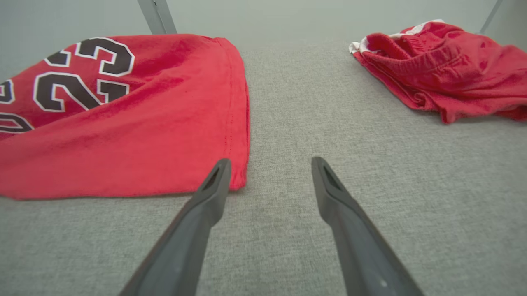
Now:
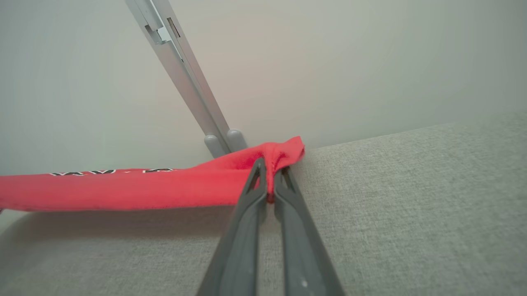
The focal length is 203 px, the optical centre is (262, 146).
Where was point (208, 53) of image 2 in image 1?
out of view
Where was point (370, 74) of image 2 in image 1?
[298, 18]
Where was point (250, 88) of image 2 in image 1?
[210, 15]
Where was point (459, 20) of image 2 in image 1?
out of view
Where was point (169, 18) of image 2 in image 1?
out of view
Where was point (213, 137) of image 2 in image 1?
hidden
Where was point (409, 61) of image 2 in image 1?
[324, 12]
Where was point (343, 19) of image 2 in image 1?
out of view
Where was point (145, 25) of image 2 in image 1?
out of view
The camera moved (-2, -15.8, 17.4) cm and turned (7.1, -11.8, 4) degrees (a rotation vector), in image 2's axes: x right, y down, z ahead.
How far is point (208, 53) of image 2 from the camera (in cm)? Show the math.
In image 1: out of view, so can't triangulate
Estimated depth ≈ 39.8 cm
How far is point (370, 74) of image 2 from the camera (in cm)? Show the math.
In image 1: (298, 18)
Lens distortion: small
Without the rotation = (298, 18) rotated by (-7.1, 11.8, -4) degrees = (331, 42)
Shift in x = 331 - 370 = -39 px
Pixels from centre = 331 - 262 = 69 px
Depth = (focal length * move right - pixels from centre * move ahead) / shift = (203 * (-2) - 69 * 17.4) / (-39) = (-406 - 1200.6) / (-39) = -1606.6 / (-39) = 41.2 cm
